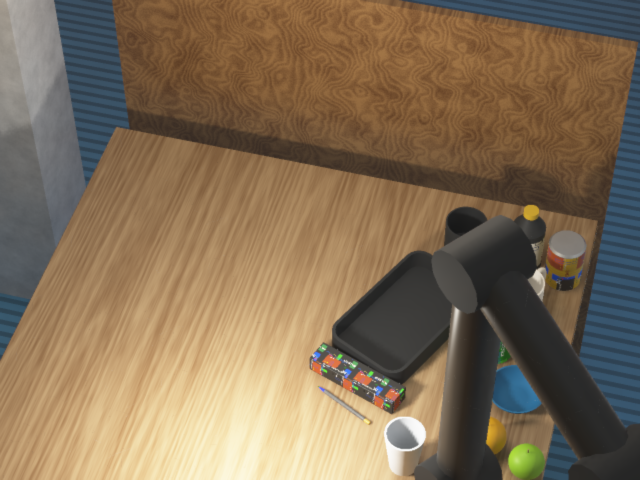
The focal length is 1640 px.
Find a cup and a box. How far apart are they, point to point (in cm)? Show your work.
Cup: at (404, 444), depth ≈ 303.9 cm
Box: at (357, 378), depth ≈ 312.7 cm
Gap in the image plane ≈ 14.3 cm
Depth gap = 312.7 - 303.9 = 8.8 cm
Straight-line distance = sqrt(gap in the image plane^2 + depth gap^2) = sqrt(14.3^2 + 8.8^2) = 16.8 cm
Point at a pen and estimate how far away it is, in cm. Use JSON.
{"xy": [346, 406], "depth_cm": 312.0}
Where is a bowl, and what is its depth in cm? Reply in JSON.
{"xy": [514, 391], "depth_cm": 314.4}
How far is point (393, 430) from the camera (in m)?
3.00
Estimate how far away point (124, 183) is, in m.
3.51
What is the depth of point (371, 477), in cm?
302.5
